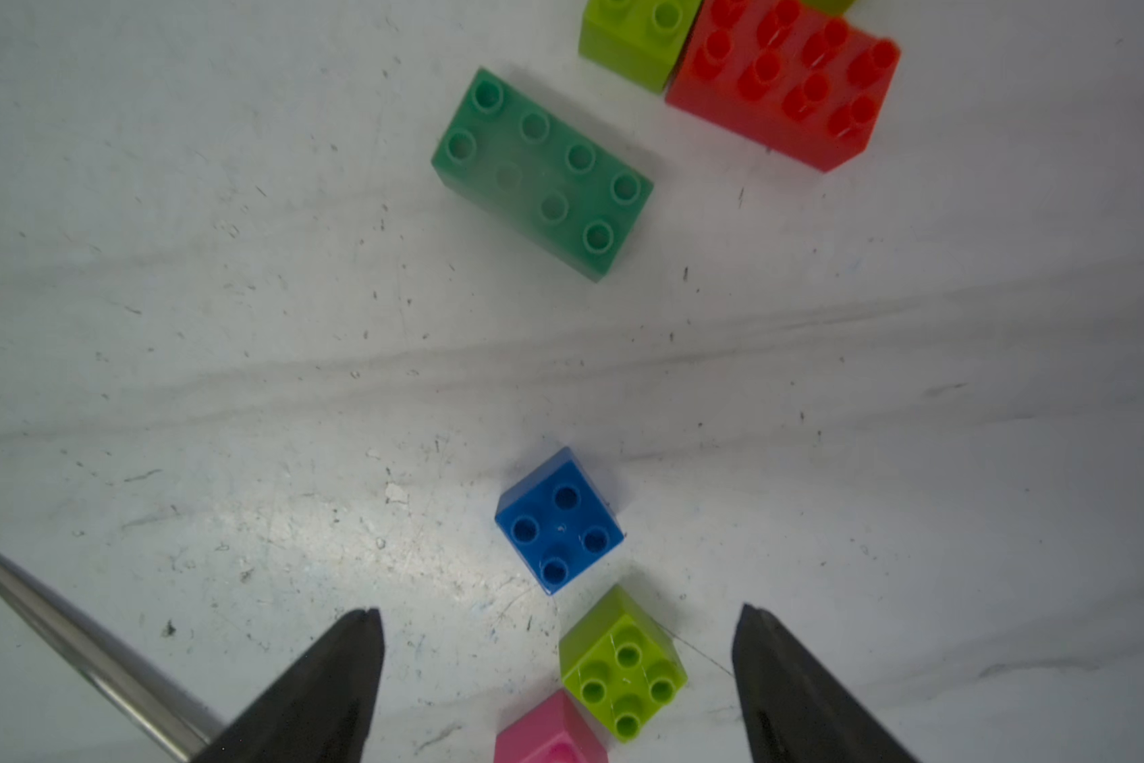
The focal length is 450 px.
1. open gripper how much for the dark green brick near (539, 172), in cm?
3.3 centimetres
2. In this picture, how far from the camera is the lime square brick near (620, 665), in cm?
15.2 centimetres
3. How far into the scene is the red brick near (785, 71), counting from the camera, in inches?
5.6 inches
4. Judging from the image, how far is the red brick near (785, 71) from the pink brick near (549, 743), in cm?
22.1 centimetres
